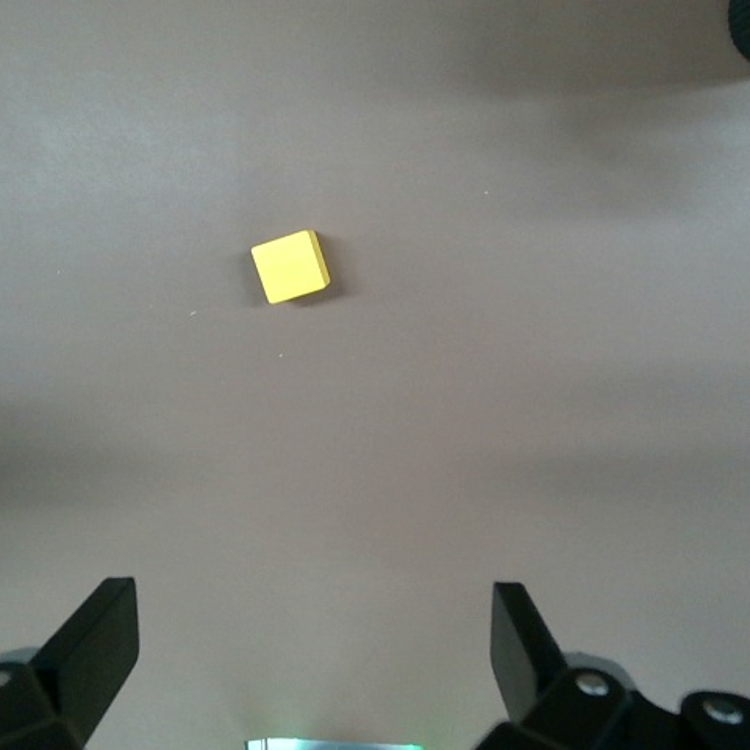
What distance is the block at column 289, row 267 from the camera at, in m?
0.498

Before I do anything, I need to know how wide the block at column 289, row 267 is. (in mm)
56

